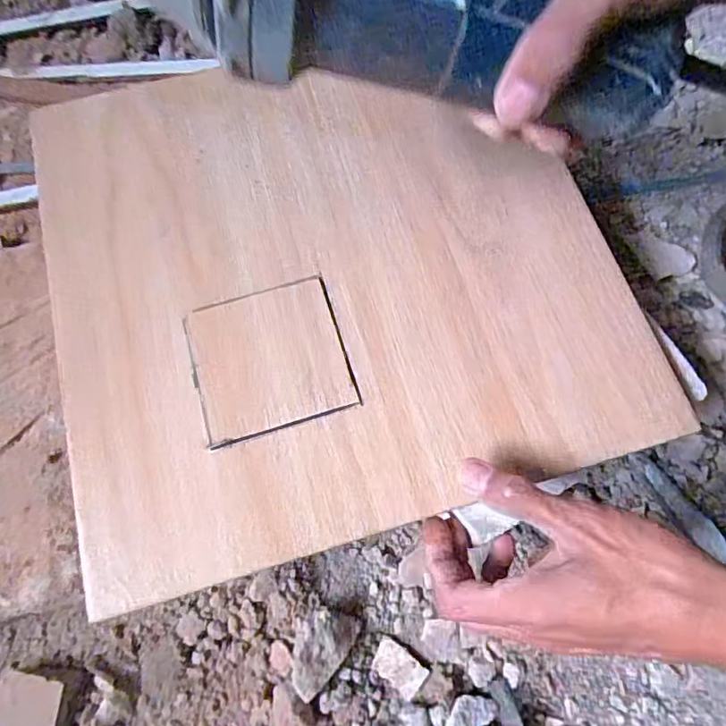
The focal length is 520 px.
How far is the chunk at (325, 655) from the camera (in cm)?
37.3
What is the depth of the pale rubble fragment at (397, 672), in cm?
38.4
